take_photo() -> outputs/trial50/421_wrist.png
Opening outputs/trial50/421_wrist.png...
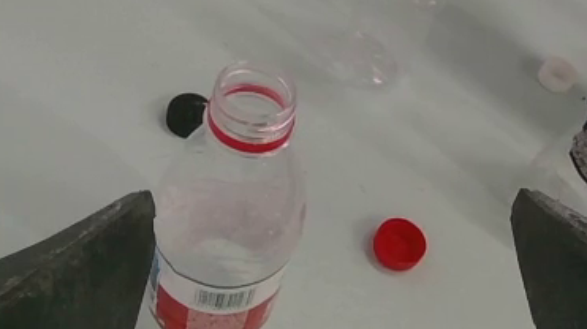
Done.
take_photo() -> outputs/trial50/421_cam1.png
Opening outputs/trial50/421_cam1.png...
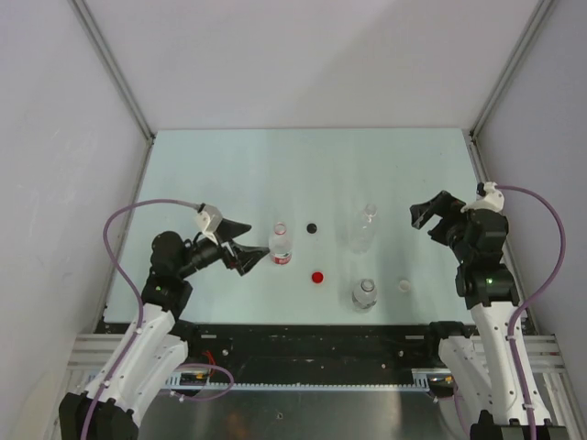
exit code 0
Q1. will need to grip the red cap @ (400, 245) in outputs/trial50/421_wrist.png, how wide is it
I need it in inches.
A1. 1.4 inches

